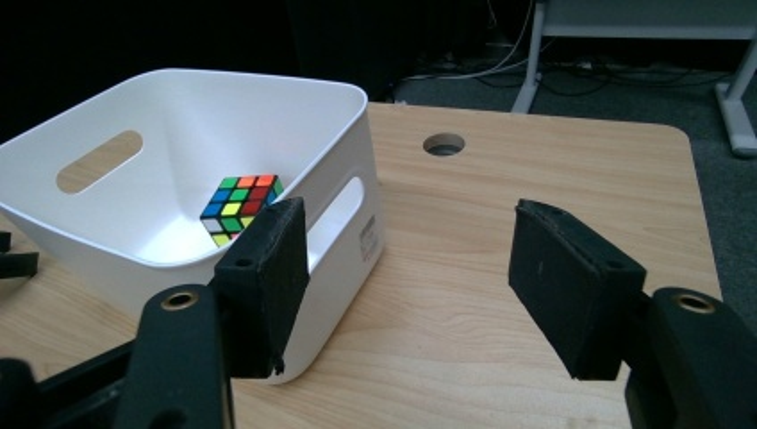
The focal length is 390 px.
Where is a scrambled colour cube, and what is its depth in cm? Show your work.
Pixel: (245, 192)
Edge pixels: (207, 228), (265, 175)
Span in the image = √((265 − 207)² + (228 − 175)²) = 79 px
Real span ≈ 6.9 cm
Depth = focal length × real span / span in the image = 390 × 6.9 / 79 = 34.1 cm
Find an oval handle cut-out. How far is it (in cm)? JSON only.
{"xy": [115, 152], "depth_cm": 57.0}
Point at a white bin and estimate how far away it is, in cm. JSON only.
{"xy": [224, 124], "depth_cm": 37.5}
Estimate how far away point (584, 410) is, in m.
0.237
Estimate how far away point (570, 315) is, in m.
0.077
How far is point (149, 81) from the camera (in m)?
0.363
